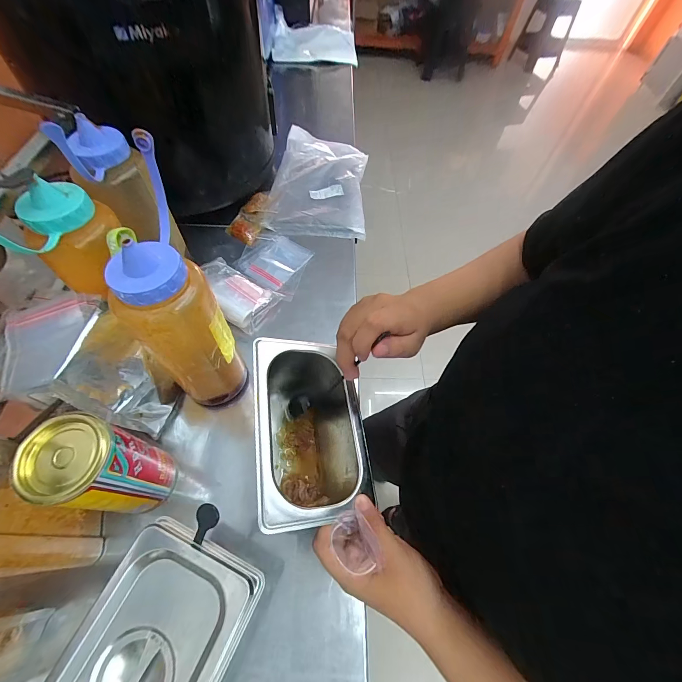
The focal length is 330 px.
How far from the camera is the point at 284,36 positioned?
120.3cm

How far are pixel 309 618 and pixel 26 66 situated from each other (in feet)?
2.590

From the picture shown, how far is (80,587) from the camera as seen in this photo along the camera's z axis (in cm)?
35.2

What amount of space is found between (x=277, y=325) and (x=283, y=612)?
0.351 metres

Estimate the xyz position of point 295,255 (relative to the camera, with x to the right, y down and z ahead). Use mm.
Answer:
(-80, -149, 571)

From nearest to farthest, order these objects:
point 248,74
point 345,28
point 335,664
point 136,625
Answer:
point 136,625 < point 335,664 < point 248,74 < point 345,28

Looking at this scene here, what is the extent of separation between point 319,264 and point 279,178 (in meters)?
0.242

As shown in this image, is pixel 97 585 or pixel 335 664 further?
pixel 97 585

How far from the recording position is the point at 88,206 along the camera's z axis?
12.66 inches

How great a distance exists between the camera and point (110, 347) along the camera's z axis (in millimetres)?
316

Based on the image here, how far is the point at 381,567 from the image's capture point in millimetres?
262

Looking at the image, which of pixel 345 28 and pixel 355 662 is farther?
pixel 345 28

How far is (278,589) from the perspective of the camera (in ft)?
1.143

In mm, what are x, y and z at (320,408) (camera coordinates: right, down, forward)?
(-25, 84, 405)

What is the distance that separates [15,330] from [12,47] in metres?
0.402

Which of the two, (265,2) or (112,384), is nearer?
(112,384)

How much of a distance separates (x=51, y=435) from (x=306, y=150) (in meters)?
0.705

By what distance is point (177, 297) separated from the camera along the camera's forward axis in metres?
0.279

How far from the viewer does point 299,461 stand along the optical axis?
1.241ft

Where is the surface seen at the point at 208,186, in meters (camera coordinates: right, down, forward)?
(-0.247, -0.287, 0.606)

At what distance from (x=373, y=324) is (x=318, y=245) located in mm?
388

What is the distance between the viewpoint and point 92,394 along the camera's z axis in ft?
0.998

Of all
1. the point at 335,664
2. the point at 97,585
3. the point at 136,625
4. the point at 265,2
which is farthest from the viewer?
the point at 265,2
